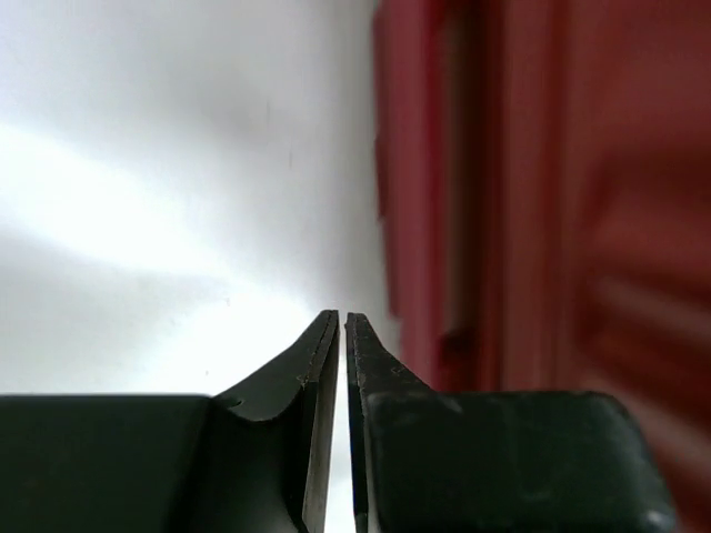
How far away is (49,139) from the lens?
0.621 ft

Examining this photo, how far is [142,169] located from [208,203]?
3.4 cm

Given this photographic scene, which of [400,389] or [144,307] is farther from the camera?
[144,307]

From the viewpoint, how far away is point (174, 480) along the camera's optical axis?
0.110 feet

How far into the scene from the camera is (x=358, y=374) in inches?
3.54

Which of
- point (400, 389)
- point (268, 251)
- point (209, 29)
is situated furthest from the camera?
point (268, 251)

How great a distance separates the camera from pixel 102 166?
200mm

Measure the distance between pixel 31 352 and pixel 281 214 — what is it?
0.465ft

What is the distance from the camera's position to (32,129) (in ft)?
0.61

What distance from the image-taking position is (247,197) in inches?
8.95

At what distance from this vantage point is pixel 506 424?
3.2 cm

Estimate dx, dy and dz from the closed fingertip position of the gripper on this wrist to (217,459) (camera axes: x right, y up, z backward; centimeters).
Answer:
(-0.8, -0.2, 10.7)

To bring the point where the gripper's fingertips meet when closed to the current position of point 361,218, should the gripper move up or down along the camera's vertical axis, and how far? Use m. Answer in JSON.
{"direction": "up", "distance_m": 0.048}

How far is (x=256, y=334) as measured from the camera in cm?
25.4

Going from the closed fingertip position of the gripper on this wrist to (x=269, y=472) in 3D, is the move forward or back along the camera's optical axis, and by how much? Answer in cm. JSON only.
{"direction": "back", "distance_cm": 9.4}

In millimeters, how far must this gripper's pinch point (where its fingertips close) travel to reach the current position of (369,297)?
125

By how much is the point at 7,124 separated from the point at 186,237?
8.5 centimetres

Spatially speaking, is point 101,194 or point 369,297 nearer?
point 101,194

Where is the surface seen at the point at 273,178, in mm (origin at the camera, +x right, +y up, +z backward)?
(-45, 50, -229)

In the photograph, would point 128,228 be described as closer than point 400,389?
No

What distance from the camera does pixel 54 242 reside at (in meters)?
0.20

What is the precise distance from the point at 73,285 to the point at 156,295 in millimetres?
37

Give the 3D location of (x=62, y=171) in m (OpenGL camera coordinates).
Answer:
(-0.134, 0.046, -0.195)

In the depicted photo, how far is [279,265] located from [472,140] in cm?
12.6

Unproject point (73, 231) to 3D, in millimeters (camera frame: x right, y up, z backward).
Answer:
(-135, 20, -204)

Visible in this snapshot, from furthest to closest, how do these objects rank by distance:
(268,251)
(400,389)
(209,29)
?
(268,251), (209,29), (400,389)

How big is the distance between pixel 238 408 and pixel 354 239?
0.634 ft
